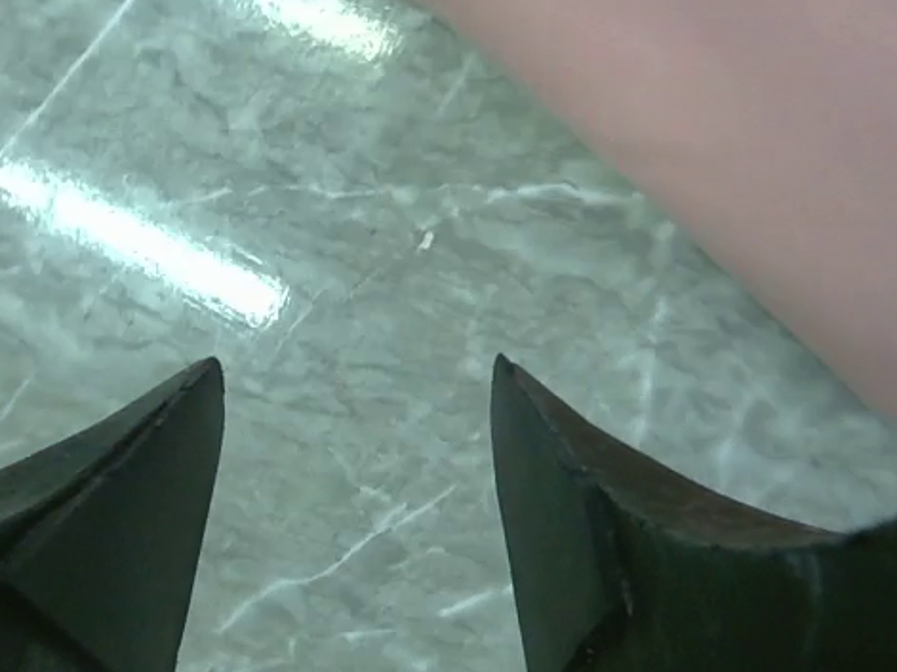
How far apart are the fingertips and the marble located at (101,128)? 8.5 inches.
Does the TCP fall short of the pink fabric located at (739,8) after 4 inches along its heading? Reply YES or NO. YES
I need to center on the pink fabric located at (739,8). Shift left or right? My answer: right.
